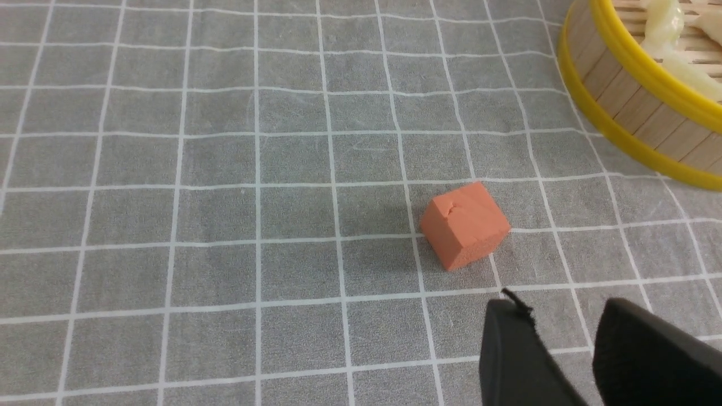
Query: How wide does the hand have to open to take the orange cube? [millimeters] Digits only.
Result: 46
